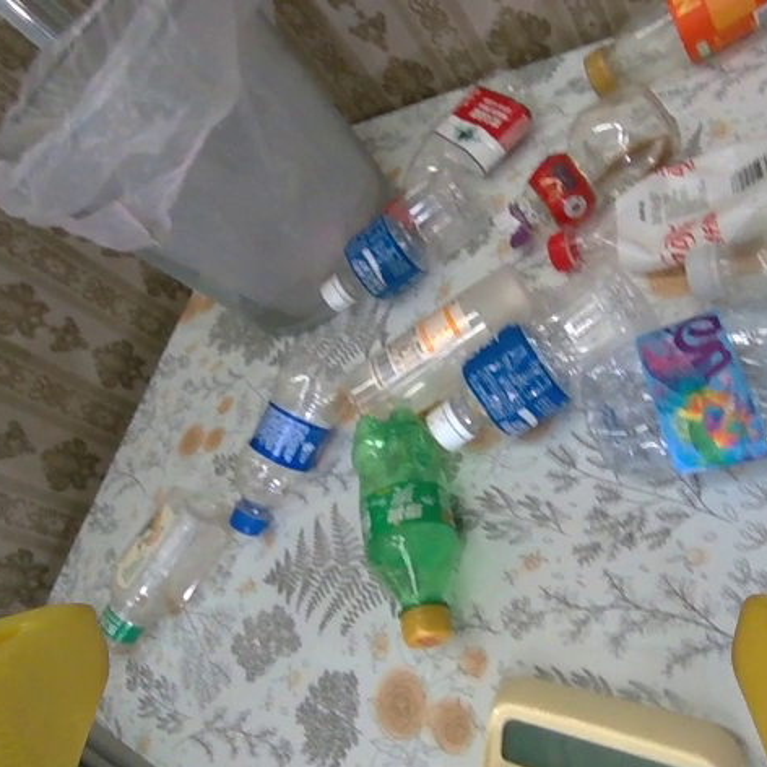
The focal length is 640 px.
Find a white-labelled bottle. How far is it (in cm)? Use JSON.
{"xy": [413, 372], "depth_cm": 45.8}
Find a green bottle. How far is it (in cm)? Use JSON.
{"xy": [413, 545], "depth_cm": 38.7}
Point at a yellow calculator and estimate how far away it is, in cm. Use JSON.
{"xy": [550, 732], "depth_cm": 32.1}
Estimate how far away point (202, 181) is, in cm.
48.1
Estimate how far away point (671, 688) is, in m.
0.32
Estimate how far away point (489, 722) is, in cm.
34.1
